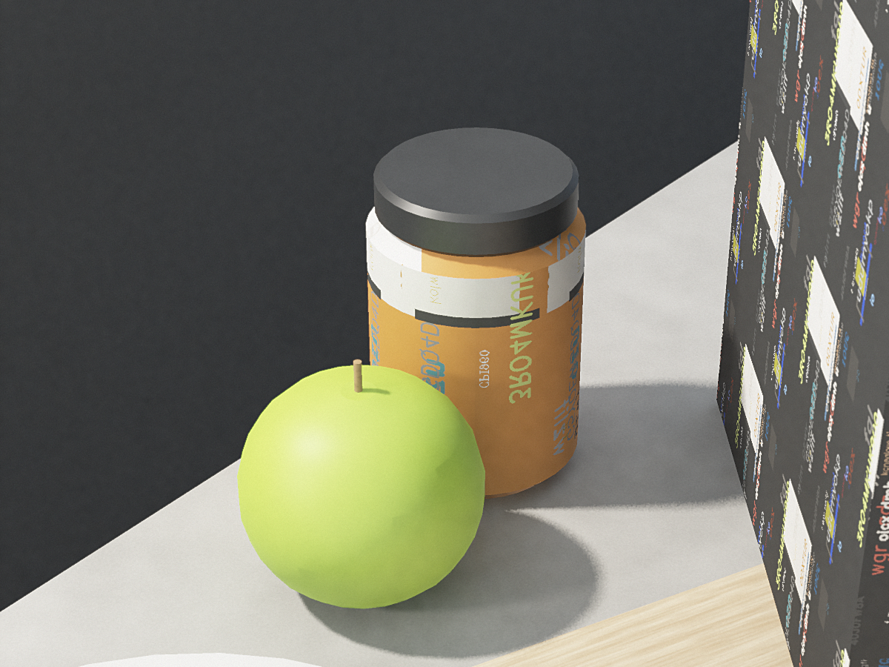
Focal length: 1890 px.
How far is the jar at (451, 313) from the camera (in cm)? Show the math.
Actual size: about 7.0 cm
Edges: (369, 313), (581, 313)
Size in pixels = 581 - 369 = 212 px
Distance from the camera = focal length * actual size / size in pixels = 1890 * 7.0 / 212 = 62.4 cm
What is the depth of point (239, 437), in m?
1.047
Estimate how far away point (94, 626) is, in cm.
58.5
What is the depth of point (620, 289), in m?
0.760
